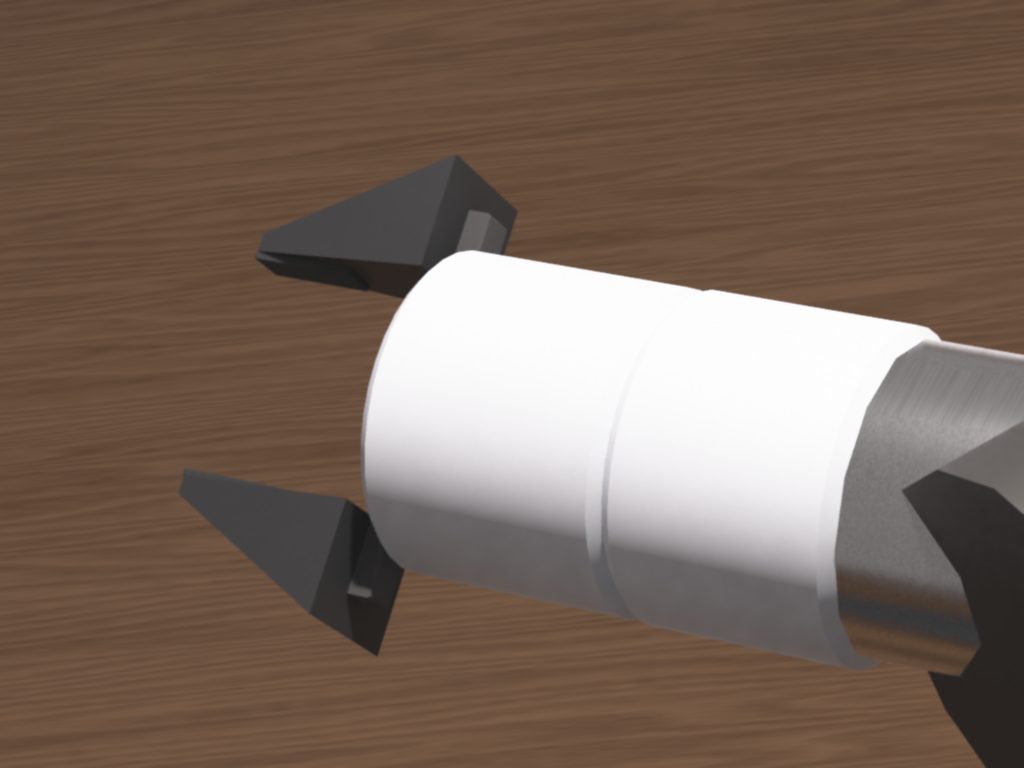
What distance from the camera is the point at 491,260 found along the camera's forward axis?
885mm

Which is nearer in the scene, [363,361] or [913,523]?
[913,523]

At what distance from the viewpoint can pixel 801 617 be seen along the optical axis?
82.9cm

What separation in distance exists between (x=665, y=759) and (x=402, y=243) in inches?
53.48

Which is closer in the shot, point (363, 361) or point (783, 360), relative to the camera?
point (783, 360)

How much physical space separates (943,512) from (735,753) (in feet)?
4.734

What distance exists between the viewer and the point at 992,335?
8.069ft

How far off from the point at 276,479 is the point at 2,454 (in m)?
0.178

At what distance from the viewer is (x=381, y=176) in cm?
263.3

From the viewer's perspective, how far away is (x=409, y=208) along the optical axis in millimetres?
902

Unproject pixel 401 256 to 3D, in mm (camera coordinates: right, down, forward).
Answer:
(-25, -29, 898)

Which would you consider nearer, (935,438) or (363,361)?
(935,438)

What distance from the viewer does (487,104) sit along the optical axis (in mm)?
2678

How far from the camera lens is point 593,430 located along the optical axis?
841mm

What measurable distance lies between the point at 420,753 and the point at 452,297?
1.403 meters

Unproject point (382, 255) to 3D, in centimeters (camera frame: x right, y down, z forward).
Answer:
(-2.9, -2.9, 90.2)

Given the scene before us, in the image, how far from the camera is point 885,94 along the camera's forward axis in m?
2.642

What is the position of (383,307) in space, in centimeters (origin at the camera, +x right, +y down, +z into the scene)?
(-8.2, -4.9, 253.7)

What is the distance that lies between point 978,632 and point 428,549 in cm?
13.1

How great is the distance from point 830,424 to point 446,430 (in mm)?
88

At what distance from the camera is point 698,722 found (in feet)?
7.380
